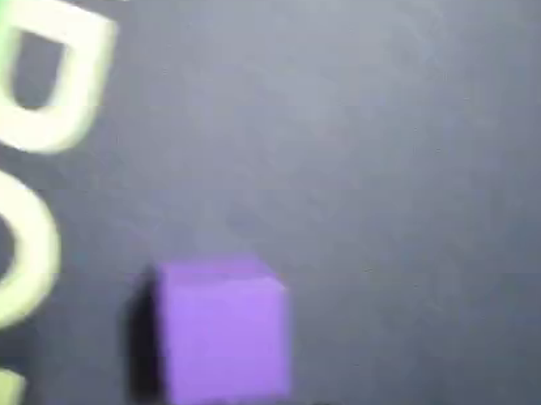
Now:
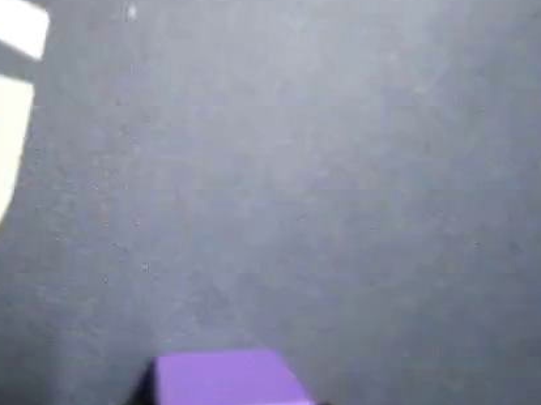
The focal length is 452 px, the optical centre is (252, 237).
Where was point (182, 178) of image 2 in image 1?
[225, 113]
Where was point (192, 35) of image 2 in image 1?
out of view
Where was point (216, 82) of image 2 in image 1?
[260, 34]
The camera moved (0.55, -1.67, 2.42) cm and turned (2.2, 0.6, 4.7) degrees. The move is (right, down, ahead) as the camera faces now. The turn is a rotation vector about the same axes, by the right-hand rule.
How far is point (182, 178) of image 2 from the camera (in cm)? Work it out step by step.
In image 1: (225, 113)
Lens distortion: small
Without the rotation = (225, 113) rotated by (-2.2, -0.6, -4.7) degrees = (211, 134)
Parallax in y = 134 - 178 = -44 px
Pixels from centre = 134 - 237 = -103 px
Depth = (focal length * move down - pixels from centre * move ahead) / parallax = (452 * (-1.67) - (-103) * 2.42) / (-44) = (-754.84 - (-249.26)) / (-44) = -505.58 / (-44) = 11.5 cm
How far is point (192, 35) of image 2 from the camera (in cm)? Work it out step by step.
In image 1: out of view, so can't triangulate
Estimated depth ~ 11.2 cm
